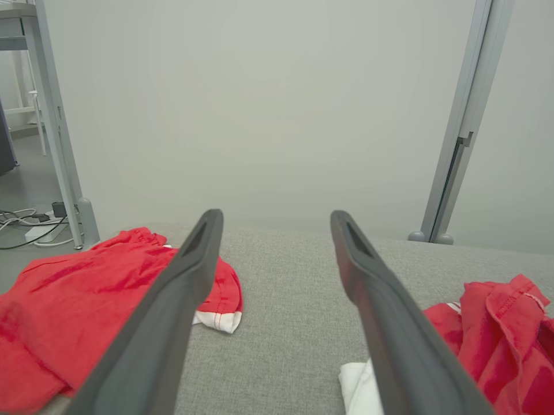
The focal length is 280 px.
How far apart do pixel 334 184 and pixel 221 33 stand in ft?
1.420

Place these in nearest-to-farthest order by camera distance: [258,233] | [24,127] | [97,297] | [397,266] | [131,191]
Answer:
[97,297]
[397,266]
[258,233]
[131,191]
[24,127]

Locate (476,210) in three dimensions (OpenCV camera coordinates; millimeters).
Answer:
(495, 9, 676)

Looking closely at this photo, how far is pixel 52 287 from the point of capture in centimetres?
26.0

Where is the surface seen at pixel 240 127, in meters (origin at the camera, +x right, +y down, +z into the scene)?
(-0.087, -0.195, 0.686)

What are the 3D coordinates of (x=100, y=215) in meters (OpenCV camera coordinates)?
(-0.537, 0.026, 0.869)

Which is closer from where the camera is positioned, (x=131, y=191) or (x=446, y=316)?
(x=446, y=316)

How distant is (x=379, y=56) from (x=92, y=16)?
2.156 feet

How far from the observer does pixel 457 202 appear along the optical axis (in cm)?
67.5

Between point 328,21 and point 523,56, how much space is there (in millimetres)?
403

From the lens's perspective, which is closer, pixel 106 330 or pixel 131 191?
pixel 106 330

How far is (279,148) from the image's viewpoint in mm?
692

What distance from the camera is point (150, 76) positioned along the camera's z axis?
669mm

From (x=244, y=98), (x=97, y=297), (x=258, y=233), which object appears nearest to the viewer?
(x=97, y=297)

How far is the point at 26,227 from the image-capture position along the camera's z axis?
1.162 m

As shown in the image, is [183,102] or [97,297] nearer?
[97,297]

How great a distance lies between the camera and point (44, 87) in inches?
29.13

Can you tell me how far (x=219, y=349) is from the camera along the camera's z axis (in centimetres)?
25.1

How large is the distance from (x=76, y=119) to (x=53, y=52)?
0.165 meters

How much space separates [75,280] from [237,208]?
1.693ft

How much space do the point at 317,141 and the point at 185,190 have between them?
1.257 feet

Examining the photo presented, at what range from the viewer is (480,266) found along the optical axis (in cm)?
37.5

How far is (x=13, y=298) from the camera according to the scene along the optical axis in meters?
0.243
